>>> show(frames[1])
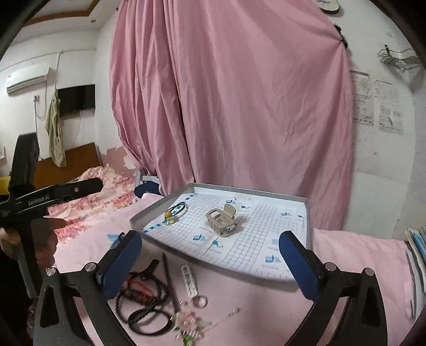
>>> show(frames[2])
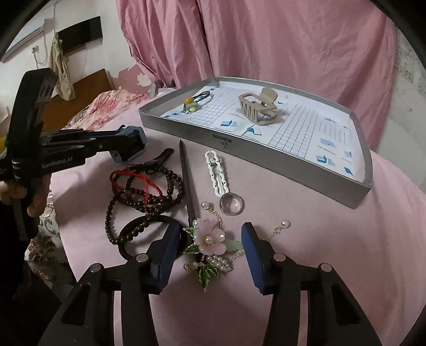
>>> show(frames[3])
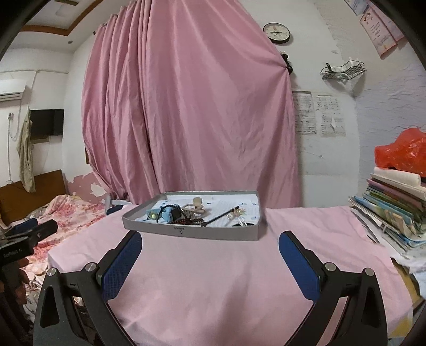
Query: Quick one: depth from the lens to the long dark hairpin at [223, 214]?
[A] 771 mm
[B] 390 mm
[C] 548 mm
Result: [B]
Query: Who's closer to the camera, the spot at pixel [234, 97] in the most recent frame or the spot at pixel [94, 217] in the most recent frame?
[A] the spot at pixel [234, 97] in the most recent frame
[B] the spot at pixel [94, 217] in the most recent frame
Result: [A]
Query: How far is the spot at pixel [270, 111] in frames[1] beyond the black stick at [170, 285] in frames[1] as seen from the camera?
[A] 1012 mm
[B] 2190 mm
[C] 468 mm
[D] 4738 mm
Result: [C]
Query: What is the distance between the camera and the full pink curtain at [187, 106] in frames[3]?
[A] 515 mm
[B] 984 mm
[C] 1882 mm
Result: [B]
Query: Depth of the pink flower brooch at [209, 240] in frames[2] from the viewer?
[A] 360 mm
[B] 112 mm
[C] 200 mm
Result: [B]
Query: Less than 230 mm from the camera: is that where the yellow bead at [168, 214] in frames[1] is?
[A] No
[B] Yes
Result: [A]
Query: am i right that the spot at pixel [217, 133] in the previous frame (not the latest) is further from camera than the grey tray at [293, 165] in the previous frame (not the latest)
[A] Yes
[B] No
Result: [A]
